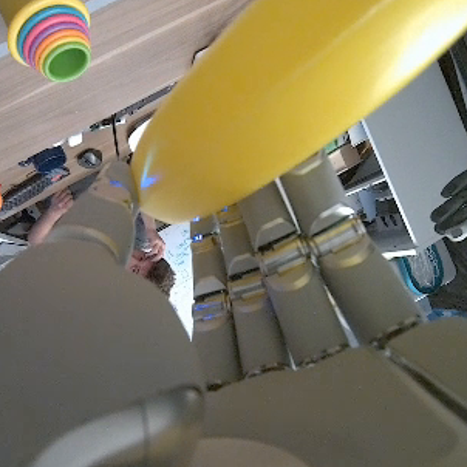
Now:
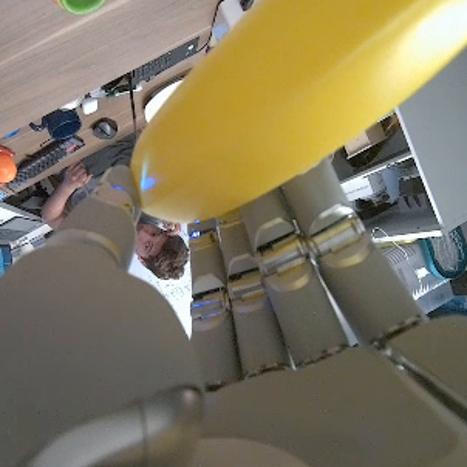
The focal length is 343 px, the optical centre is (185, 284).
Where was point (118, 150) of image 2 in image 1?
hidden
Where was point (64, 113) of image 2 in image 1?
[49, 150]
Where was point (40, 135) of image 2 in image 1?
[26, 168]
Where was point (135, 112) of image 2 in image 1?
[118, 142]
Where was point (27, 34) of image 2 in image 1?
[13, 91]
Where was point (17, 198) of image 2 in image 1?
[3, 225]
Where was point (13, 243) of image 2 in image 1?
out of view
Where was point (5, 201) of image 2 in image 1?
out of view
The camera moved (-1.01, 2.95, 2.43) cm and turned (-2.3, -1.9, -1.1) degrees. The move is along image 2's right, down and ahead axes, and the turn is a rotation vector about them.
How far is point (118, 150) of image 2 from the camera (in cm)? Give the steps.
Same point in image 1: hidden, so can't triangulate
Depth by eye ≈ 153.0 cm
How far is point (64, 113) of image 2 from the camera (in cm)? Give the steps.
Same point in image 1: (49, 150)
Lens distortion: small, but non-square pixels can throw off triangulation
Depth by eye ≈ 79.9 cm
